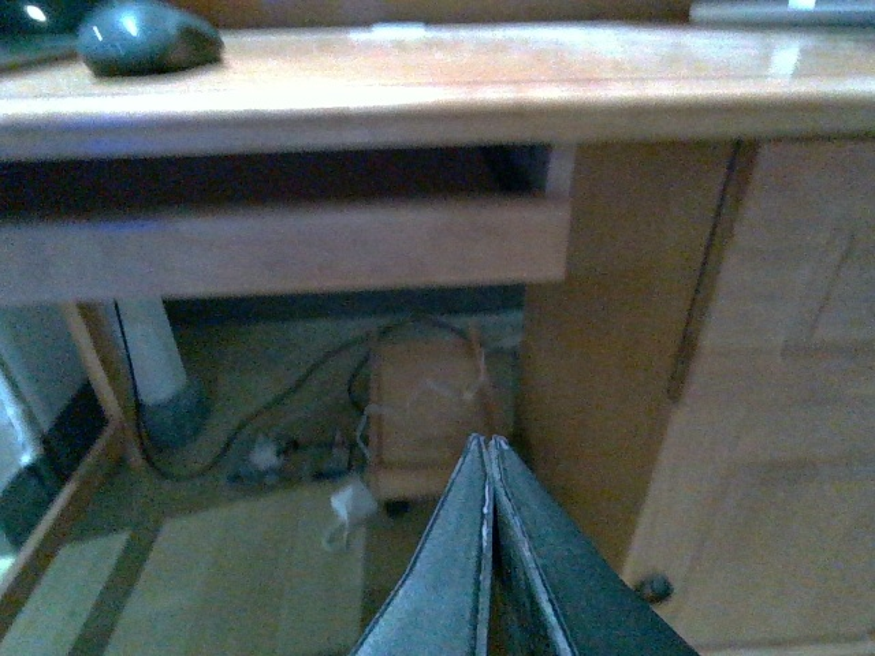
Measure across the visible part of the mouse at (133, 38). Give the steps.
Real size ≈ 8.7 cm
Edges: (78, 38), (220, 38)
Size in pixels = 220 - 78 = 142 px
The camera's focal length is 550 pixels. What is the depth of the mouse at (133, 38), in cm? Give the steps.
Depth = focal length × real size / size in pixels = 550 × 8.7 / 142 = 33.7 cm
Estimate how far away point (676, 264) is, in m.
0.41
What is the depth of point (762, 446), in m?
0.46
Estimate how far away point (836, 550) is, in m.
0.55
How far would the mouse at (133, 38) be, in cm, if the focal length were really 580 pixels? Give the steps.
Depth = focal length × real size / size in pixels = 580 × 8.7 / 142 = 35.5 cm
